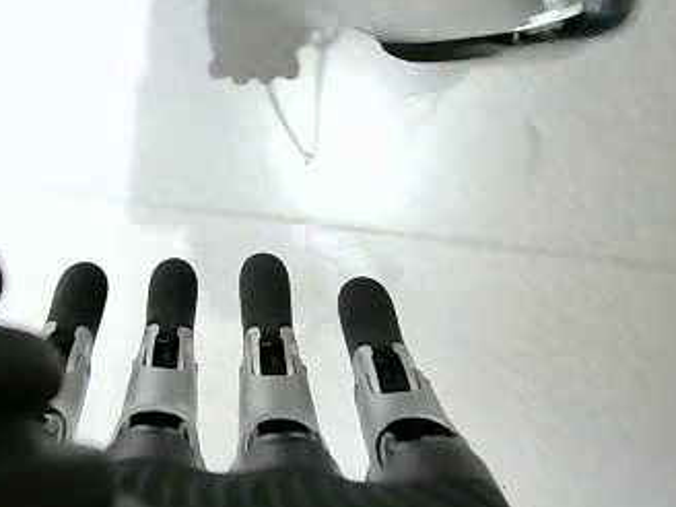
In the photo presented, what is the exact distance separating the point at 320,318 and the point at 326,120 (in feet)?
0.59

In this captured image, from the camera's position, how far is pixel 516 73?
0.60 metres

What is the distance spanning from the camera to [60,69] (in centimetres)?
54.4

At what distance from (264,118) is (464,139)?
17.5 centimetres

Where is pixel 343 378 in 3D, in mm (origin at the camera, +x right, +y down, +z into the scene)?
(0, 110, 624)

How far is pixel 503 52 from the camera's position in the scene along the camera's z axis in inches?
23.65

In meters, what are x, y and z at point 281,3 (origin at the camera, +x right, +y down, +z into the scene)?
(-0.047, -0.220, 0.553)

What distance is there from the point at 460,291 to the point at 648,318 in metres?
0.15

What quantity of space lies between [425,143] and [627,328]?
233 millimetres

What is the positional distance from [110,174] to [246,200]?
13.0cm

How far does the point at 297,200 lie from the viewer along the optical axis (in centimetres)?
58.9

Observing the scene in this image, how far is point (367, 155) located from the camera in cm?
59.3

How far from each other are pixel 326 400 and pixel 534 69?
344mm

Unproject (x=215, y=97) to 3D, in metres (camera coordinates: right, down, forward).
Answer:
(-0.107, -0.138, 0.561)

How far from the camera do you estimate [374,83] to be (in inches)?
22.90

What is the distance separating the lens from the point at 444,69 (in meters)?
0.59

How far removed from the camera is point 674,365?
0.67m

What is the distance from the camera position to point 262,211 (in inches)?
23.02
